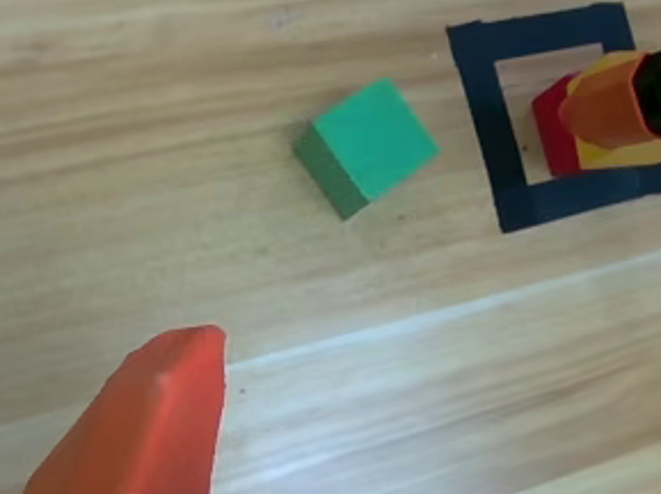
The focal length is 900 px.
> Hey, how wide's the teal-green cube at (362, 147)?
2.0 in
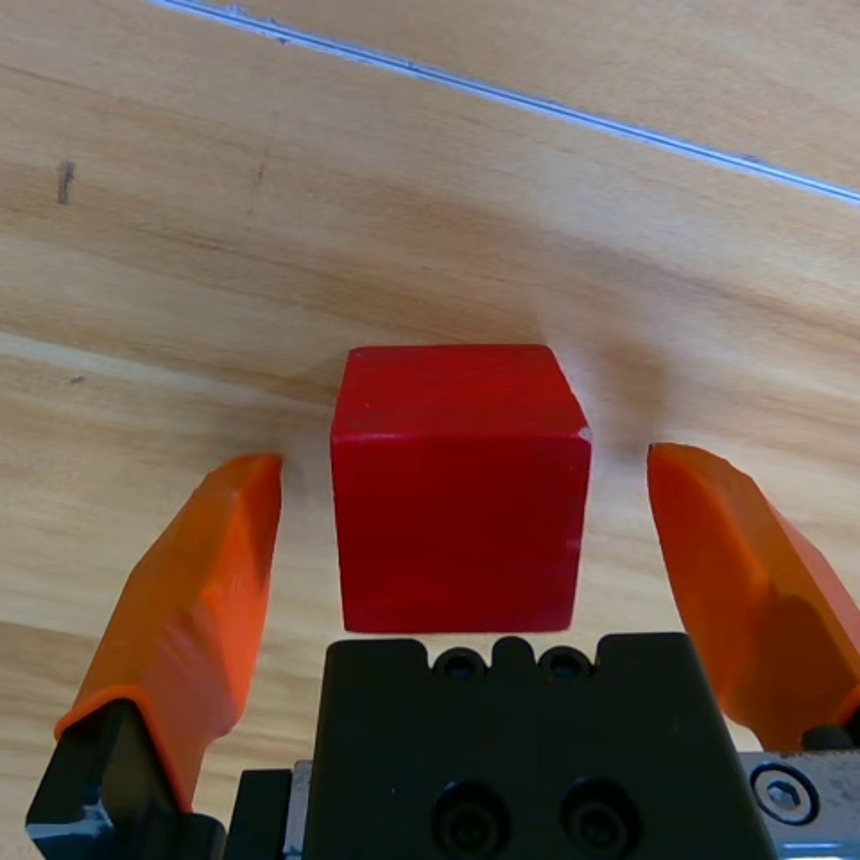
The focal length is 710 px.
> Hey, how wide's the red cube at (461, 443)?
1.5 in
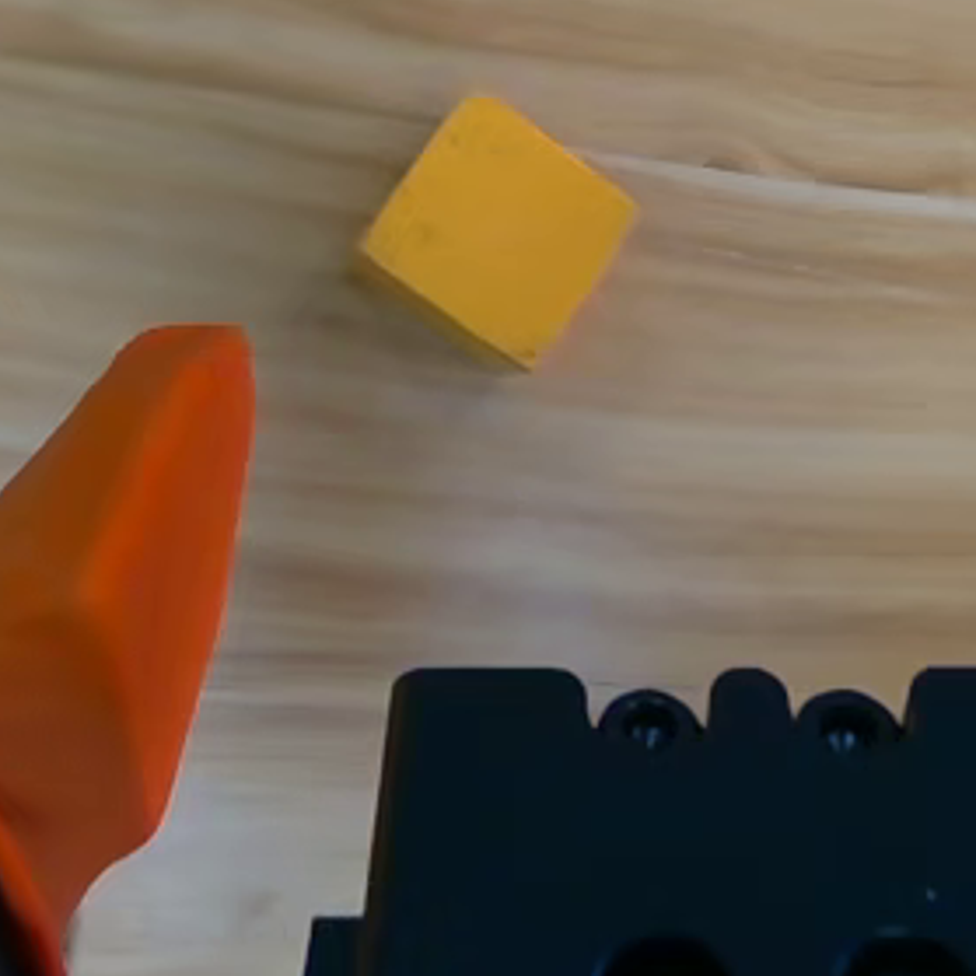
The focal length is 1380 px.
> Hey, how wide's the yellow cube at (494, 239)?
1.6 in
